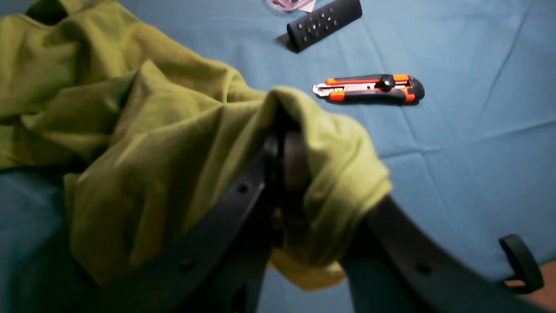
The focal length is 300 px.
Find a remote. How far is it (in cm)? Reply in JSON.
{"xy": [324, 20], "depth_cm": 43.7}
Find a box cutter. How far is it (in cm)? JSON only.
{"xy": [367, 88], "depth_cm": 40.6}
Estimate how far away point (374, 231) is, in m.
0.068
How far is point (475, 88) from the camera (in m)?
0.488
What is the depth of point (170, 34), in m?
0.380
